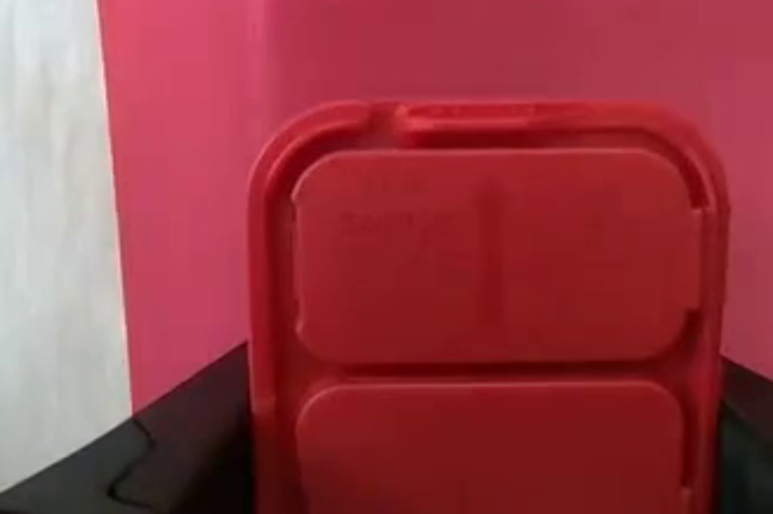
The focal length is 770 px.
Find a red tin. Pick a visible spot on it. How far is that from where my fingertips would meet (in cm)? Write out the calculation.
Where the fingertips would meet: pixel (471, 362), depth ≈ 11.0 cm
Red tin: pixel (493, 364), depth ≈ 7.8 cm
Forward = object depth − fingertip depth = 7.8 − 11.0 = -3.2 cm
Right of the fingertips ≈ -0.1 cm
Down from the fingertips ≈ -0.5 cm
Distance = √(forward² + right² + down²) = √((-3.2)² + (-0.1)² + (-0.5)²) = 3.2 cm
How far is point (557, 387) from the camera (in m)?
0.08
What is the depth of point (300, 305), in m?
0.08
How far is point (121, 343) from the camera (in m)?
0.18
